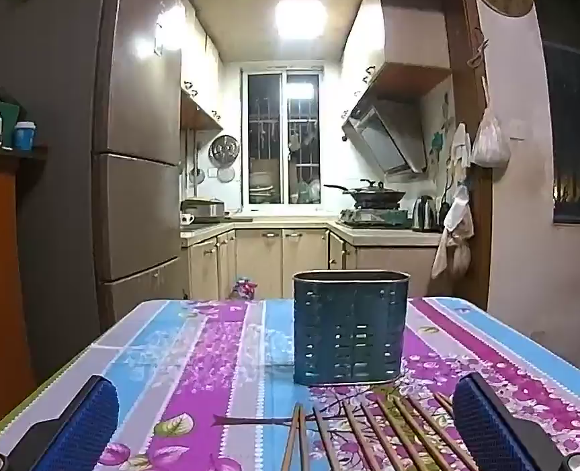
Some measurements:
Prompt: Could you check which is nearer to the camera, the spot at [3, 21] or the spot at [298, 60]?
Response: The spot at [3, 21].

Prompt: Which one is more distant from the lens: the spot at [547, 205] or the spot at [351, 173]?
Response: The spot at [351, 173].

Prompt: I'd like to know how much farther the spot at [234, 191] is than the spot at [448, 334] from where the camera is. Measure in cm.
Response: 311 cm.

Prompt: Estimate the camera's range to the spot at [316, 201]. Measure in cm.
Response: 396 cm.

